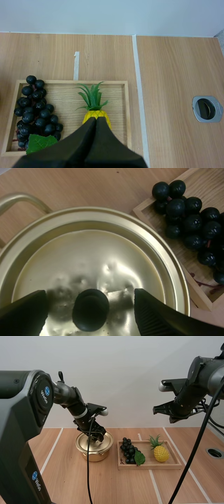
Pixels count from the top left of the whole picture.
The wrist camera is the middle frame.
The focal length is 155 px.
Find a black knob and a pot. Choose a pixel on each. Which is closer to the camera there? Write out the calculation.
Black knob: pixel (90, 309), depth ≈ 10.1 cm
Pot: pixel (139, 258), depth ≈ 14.0 cm
Compare the depths: 10.1 < 14.0
Closer: black knob
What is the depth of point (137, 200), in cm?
22.0
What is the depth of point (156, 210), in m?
0.20
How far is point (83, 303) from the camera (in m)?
0.10
